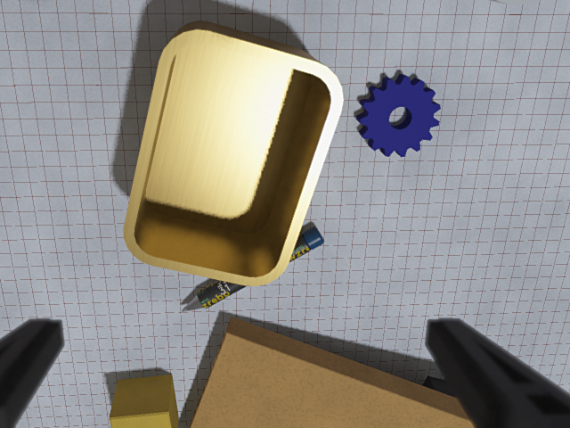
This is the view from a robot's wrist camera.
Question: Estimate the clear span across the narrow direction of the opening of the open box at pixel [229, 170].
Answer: 68 mm

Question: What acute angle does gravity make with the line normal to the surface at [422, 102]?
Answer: 0 deg

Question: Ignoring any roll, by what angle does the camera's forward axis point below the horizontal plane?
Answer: 66 deg

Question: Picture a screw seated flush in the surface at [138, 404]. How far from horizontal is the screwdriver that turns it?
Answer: 0 deg

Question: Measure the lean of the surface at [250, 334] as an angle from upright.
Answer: 0 deg

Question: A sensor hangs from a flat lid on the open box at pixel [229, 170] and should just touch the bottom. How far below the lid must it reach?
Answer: 49 mm

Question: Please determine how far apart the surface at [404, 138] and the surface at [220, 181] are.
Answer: 99 mm

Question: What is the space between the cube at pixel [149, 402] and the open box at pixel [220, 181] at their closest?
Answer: 102 mm

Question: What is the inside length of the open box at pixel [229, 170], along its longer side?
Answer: 98 mm

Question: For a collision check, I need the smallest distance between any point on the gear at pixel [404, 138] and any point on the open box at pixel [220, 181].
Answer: 23 mm

